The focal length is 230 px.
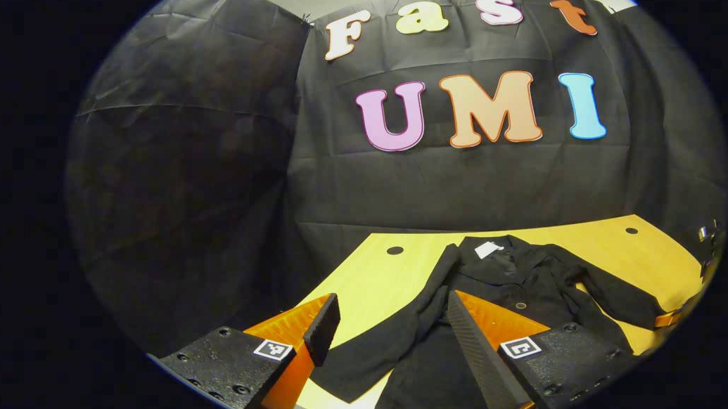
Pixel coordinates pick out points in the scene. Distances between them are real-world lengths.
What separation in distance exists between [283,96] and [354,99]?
1.171 ft

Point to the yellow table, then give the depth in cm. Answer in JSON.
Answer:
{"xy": [375, 277], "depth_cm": 50.8}

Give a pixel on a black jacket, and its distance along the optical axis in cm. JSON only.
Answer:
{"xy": [507, 271], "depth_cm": 39.3}

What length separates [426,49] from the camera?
0.614 meters

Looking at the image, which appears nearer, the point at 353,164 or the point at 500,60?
the point at 500,60

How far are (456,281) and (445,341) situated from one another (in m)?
0.162

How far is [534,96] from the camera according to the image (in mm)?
484

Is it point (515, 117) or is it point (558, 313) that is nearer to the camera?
point (558, 313)

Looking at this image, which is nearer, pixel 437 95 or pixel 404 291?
pixel 404 291

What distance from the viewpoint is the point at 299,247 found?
39.82 inches

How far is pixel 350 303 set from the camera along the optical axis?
0.425 metres

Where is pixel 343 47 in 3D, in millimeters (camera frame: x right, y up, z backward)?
(-129, 813, -786)

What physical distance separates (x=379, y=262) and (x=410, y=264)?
8.5 cm

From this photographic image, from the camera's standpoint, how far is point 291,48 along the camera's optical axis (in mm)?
832

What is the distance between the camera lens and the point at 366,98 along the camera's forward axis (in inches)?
31.36

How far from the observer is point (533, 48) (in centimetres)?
40.4

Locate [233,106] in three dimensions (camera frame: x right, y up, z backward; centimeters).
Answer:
(-50.5, 39.5, -65.3)

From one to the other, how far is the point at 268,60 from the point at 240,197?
2.305 ft

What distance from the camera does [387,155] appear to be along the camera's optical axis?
2.668 ft
